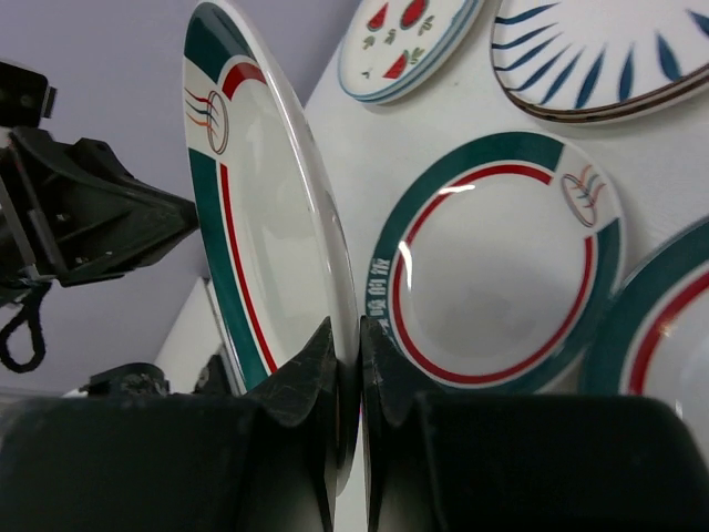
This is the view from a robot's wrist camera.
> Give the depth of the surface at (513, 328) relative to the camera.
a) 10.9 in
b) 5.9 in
a
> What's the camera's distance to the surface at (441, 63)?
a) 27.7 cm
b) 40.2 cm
b
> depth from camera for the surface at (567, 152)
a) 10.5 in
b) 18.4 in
a
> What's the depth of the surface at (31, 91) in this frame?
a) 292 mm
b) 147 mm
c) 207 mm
a
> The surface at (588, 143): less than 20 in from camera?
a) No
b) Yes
b
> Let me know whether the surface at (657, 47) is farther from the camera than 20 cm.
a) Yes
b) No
a
